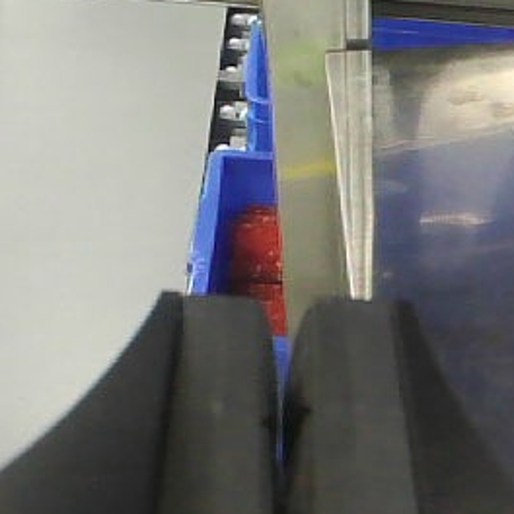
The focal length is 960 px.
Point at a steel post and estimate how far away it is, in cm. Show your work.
Position in the image: (308, 20)
Opposite edges: (267, 34), (368, 29)
Apparent size = sqrt((368 - 267)^2 + (34 - 29)^2) = 101 px
True size: about 6.1 cm
Distance from the camera = focal length * true size / apparent size = 960 * 6.1 / 101 = 58.0 cm
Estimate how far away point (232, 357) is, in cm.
10.3
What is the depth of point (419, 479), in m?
0.083
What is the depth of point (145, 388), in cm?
9.6
